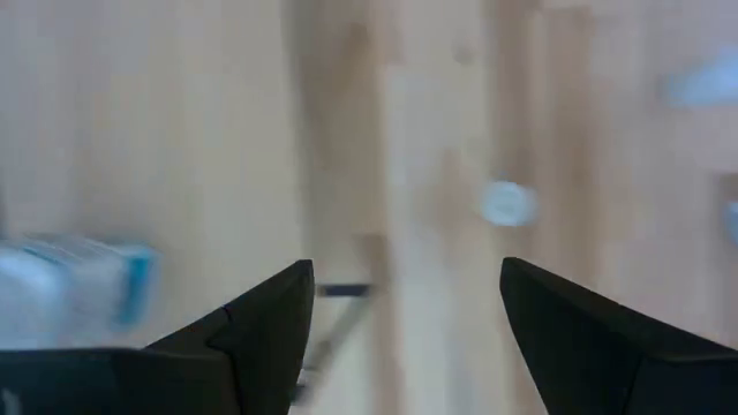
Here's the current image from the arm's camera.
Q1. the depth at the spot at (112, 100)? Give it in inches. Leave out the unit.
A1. 15.0

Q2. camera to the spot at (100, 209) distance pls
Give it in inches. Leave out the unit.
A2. 15.5

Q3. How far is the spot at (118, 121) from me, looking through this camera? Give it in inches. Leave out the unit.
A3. 15.0

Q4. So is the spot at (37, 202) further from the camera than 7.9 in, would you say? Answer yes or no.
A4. yes

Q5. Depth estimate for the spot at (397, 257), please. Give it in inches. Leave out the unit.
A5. 13.5

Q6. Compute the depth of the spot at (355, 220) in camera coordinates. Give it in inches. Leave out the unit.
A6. 13.7

